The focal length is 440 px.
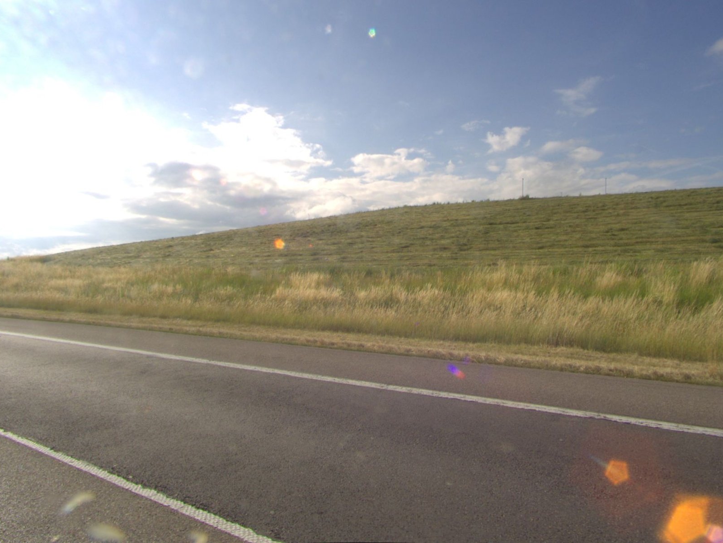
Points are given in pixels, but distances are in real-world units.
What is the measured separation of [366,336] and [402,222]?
50501mm

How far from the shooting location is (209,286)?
97.2 feet

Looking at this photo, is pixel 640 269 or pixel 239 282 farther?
pixel 239 282

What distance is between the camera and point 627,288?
17966 mm

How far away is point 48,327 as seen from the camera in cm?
1519

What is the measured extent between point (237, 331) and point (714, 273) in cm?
1939

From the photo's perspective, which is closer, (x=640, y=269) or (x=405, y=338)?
(x=405, y=338)

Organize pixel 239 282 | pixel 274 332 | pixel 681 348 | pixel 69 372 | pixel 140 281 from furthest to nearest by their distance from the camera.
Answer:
pixel 140 281, pixel 239 282, pixel 274 332, pixel 681 348, pixel 69 372

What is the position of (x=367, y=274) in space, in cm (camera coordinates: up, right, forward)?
(-19, 35, 2817)

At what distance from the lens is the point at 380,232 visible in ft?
184

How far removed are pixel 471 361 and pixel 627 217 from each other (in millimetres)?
42742

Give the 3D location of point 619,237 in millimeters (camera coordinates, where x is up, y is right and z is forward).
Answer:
(2429, 19180, 33108)

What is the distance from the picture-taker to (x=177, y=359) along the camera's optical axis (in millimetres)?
8920

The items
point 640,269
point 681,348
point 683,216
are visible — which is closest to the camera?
point 681,348

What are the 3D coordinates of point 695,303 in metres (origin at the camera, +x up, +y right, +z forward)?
(-1.07, 11.66, 15.55)

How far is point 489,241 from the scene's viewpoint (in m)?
38.1

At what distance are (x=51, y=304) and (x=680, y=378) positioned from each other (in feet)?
95.9

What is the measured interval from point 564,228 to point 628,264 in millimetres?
18941

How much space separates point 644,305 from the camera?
14.0 m

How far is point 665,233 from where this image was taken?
32059 mm

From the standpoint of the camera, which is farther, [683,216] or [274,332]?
[683,216]

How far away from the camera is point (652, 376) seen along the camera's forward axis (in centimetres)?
738

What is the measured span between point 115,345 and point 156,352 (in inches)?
69.4
